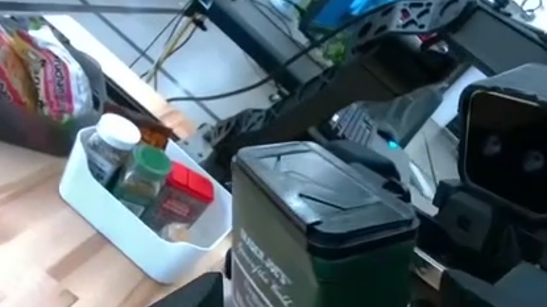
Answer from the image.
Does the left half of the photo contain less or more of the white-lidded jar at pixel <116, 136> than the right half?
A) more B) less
A)
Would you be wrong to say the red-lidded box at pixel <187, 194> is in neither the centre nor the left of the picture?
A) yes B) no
A)
